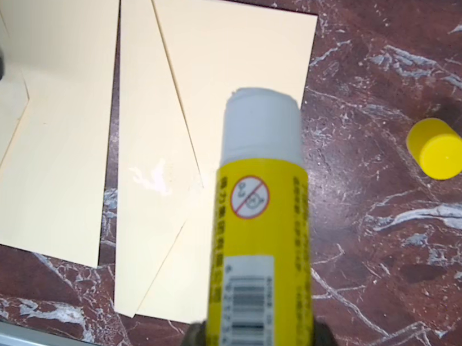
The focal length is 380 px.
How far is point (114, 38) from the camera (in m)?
0.223
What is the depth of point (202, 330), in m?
0.086
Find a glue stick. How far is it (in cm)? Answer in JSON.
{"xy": [260, 226], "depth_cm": 8.5}
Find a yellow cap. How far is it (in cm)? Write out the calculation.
Pixel: (438, 149)
Opposite edges: (418, 164), (456, 133)
Size in the image = sqrt((456 - 418)**2 + (164 - 133)**2) = 49 px
Physical size ~ 2.5 cm
Distance = focal length * physical size / size in the image = 380 * 2.5 / 49 = 19.4 cm
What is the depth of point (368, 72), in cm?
21.7
